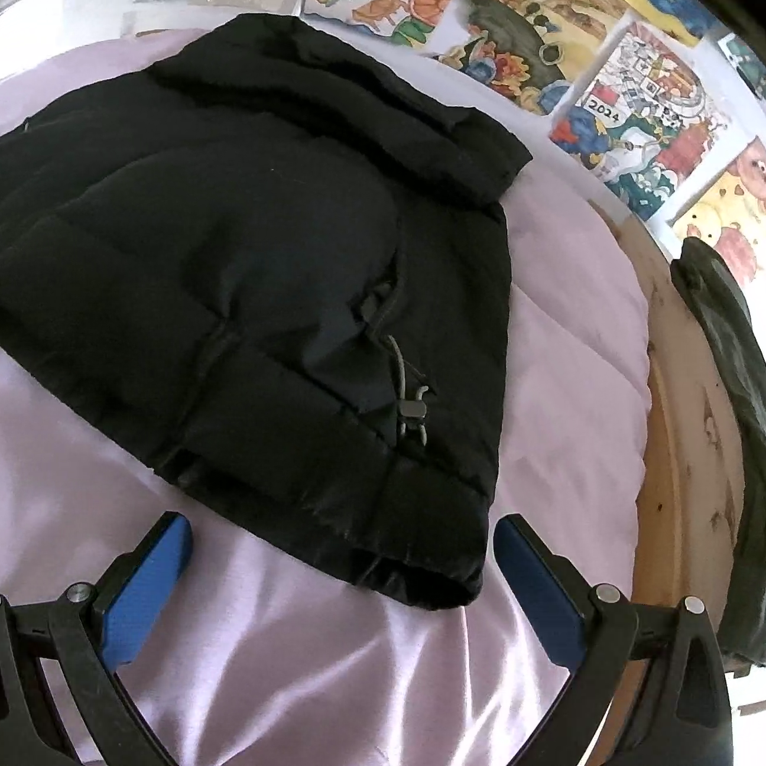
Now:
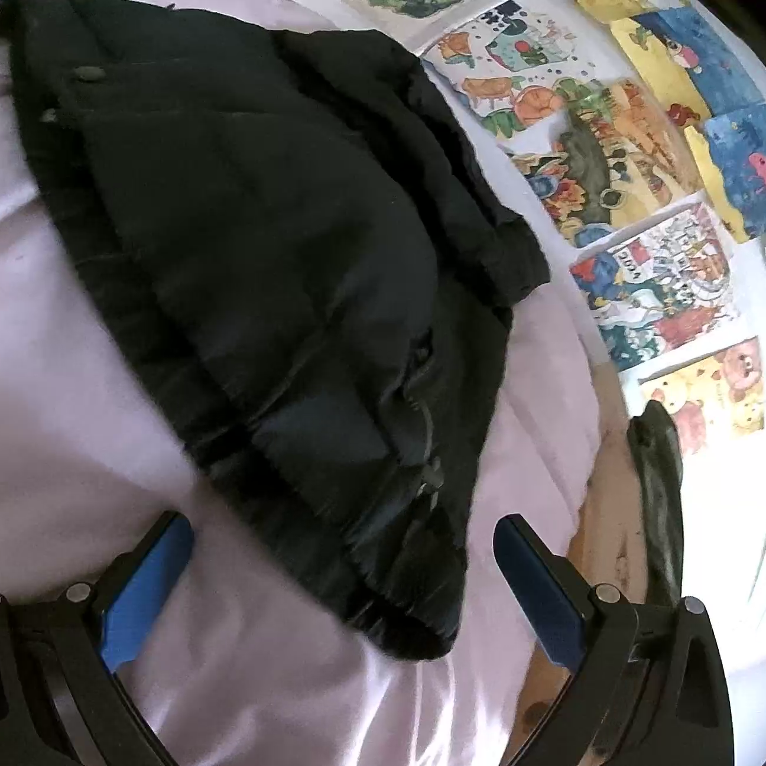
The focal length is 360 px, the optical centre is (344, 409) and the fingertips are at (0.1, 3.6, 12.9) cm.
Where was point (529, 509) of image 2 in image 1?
[585, 400]
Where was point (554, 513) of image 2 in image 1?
[617, 394]
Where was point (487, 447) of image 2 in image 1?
[511, 351]
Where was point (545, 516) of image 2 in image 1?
[607, 401]
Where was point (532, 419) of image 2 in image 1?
[560, 305]
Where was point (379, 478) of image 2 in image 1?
[334, 436]
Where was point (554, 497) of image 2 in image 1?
[612, 377]
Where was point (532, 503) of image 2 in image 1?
[587, 392]
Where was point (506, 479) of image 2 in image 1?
[546, 376]
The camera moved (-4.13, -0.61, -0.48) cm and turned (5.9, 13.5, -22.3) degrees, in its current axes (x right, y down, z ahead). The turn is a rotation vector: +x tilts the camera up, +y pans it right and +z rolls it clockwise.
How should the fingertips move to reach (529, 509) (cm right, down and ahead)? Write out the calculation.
Same point in image 1: (585, 400)
Lens distortion: too large to triangulate
Depth ≈ 23.0 cm
Right of the camera ≈ 13.5 cm
Down from the camera ≈ 7.2 cm
From the fingertips = (right, down, depth) - fingertips = (13.5, 7.2, 23.0) - (0.1, 3.6, 12.9) = (13.4, 3.6, 10.1) cm
Between the fingers? no
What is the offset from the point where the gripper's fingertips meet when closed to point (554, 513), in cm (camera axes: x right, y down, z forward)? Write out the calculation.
Same point in image 1: (617, 394)
Lens distortion: too large to triangulate
Depth ≈ 25.3 cm
Right of the camera ≈ 17.4 cm
Down from the camera ≈ 8.6 cm
From the fingertips = (right, down, depth) - fingertips = (17.4, 8.6, 25.3) - (0.1, 3.6, 12.9) = (17.3, 5.0, 12.4) cm
Between the fingers? no
